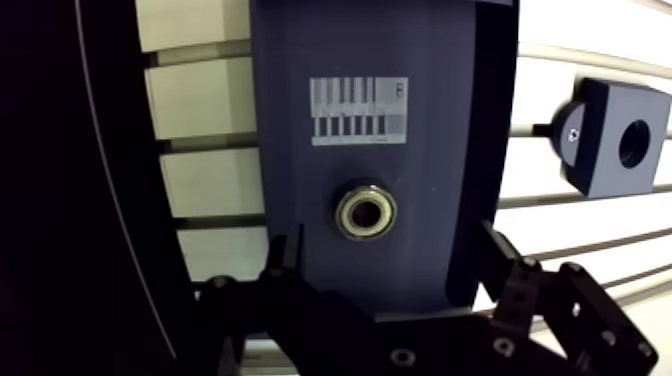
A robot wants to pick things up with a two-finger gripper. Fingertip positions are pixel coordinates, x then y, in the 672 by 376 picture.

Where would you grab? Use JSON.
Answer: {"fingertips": [[317, 223], [410, 191]]}

